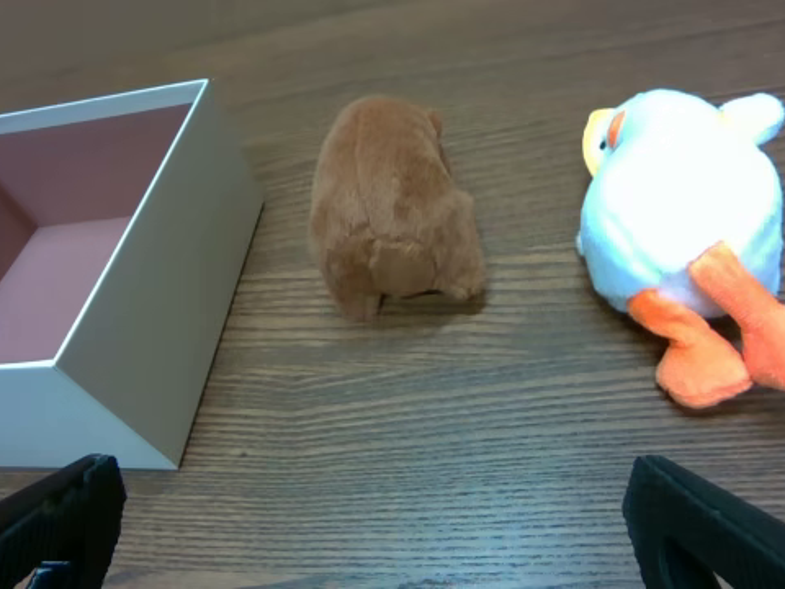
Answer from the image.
<question>If the right half of the photo were blacked out, could you still see the white duck plush located at column 690, row 215?
a. yes b. no</question>
<answer>b. no</answer>
<question>Hit the white duck plush located at column 690, row 215 sideways toward the farthest side edge of the frame. Which way is that, left or right?
a. left b. right</question>
<answer>a. left</answer>
